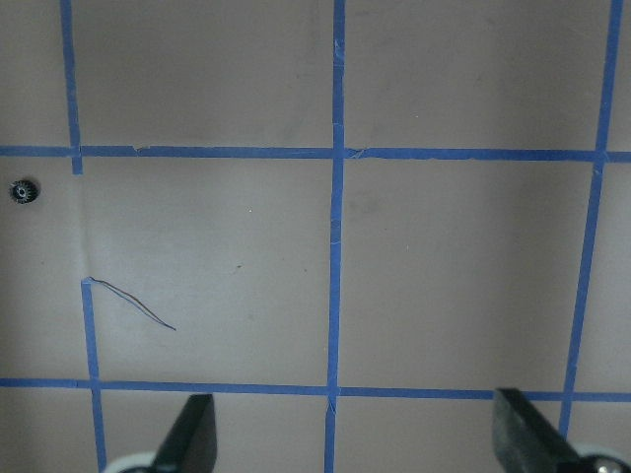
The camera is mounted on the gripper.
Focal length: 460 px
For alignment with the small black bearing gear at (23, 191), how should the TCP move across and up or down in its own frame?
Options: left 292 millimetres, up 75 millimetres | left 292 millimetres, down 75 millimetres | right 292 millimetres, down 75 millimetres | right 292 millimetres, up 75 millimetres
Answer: left 292 millimetres, up 75 millimetres
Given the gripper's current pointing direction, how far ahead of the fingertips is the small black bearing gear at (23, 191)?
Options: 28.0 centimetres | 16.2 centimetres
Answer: 28.0 centimetres
